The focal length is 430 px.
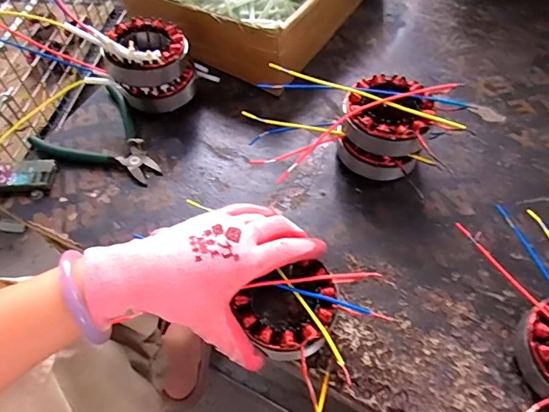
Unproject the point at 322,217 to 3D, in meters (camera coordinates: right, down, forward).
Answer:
(0.048, 0.012, 0.431)

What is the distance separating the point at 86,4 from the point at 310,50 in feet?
3.227

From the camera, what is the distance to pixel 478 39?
22.83 inches

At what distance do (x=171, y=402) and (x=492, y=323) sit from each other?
0.522m

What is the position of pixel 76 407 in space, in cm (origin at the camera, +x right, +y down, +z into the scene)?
(-17.9, 18.2, 39.4)

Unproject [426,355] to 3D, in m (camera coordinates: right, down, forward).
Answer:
(0.124, 0.123, 0.355)

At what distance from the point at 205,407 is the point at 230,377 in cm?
15.0

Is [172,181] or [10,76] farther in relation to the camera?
[10,76]

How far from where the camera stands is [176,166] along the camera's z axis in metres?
0.465

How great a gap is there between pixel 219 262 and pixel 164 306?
1.91 inches

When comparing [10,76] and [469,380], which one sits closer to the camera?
[469,380]

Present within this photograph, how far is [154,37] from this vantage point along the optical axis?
481 mm

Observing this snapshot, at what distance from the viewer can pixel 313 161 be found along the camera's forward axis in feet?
1.530

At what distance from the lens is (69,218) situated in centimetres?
43.1

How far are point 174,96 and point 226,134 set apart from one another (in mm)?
73

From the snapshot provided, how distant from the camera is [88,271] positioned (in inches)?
11.46

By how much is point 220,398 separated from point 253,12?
69.9 cm

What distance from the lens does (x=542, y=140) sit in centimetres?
48.0

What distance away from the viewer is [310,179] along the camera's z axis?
1.488ft

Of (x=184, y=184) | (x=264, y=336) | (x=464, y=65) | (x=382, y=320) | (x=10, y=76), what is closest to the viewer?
(x=264, y=336)

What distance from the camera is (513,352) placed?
13.98 inches

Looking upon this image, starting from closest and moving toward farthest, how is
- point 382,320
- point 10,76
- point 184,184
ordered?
point 382,320 → point 184,184 → point 10,76

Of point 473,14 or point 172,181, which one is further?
point 473,14
